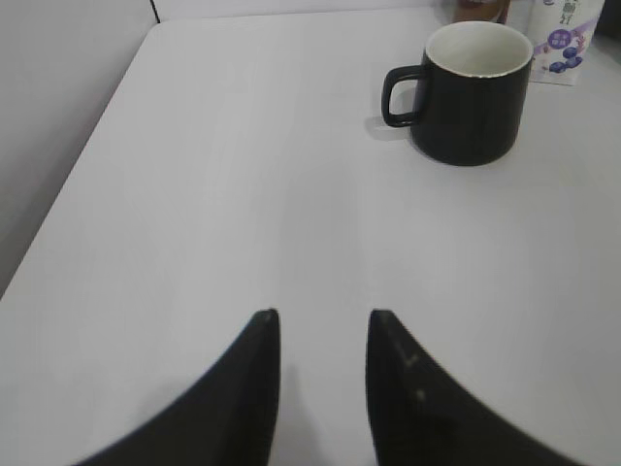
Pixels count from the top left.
left or right from the fingertips to the handle seen at (406, 73) - Right.
TCP to the handle seen at (406, 73) along tool axis - 29cm.
finger-to-white milk carton seen at (561, 26) gap - 43cm.
